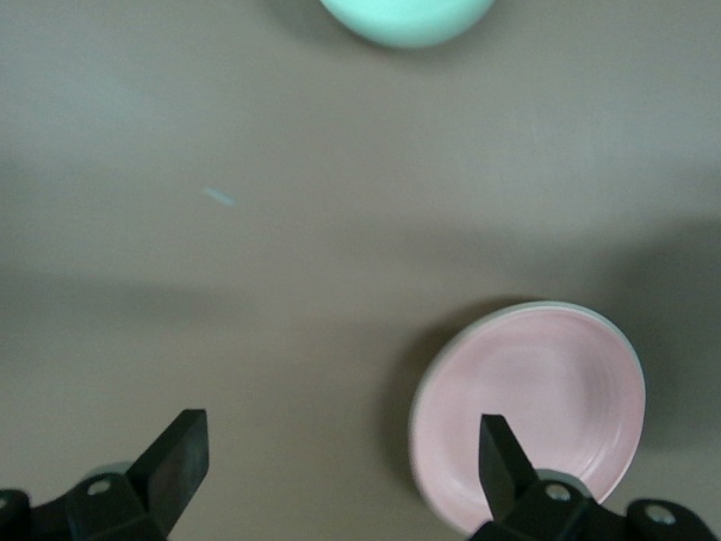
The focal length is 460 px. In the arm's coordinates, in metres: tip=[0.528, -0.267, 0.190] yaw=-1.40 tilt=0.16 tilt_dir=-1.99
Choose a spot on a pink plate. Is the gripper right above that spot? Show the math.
Pink plate: pixel (548, 403)
Spot straight below the gripper: (326, 301)
Gap right in the picture ≈ 0.177 m
Gap up in the picture ≈ -0.091 m
Picture right, in the arm's axes = (cos(yaw), sin(yaw)) = (cos(-1.40), sin(-1.40)) = (0.170, -0.985)
Picture up, in the arm's axes = (-sin(yaw), cos(yaw)) = (0.985, 0.170)
Move = gap right × picture right + gap up × picture up = 0.177 × (0.170, -0.985) + (-0.091) × (0.985, 0.170) = (-0.060, -0.190) m
New position = tip + move = (0.528, -0.267) + (-0.060, -0.190) = (0.468, -0.457) m
Distance to move = √((-0.060)² + (-0.190)²) = 0.199 m
Lined up (within 0.02 m)? 0.199 ≥ 0.02, so no
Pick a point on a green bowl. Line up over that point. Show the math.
Green bowl: pixel (405, 2)
Spot straight below the gripper: (326, 301)
Gap right in the picture ≈ 0.059 m
Gap up in the picture ≈ 0.206 m
Picture right, in the arm's axes = (cos(yaw), sin(yaw)) = (cos(-1.40), sin(-1.40)) = (0.170, -0.985)
Picture up, in the arm's axes = (-sin(yaw), cos(yaw)) = (0.985, 0.170)
Move = gap right × picture right + gap up × picture up = 0.059 × (0.170, -0.985) + 0.206 × (0.985, 0.170) = (0.213, -0.023) m
New position = tip + move = (0.528, -0.267) + (0.213, -0.023) = (0.741, -0.290) m
Distance to move = √(0.213² + (-0.023)²) = 0.214 m
Lined up before the move (within 0.02 m)? 0.214 ≥ 0.02, so no
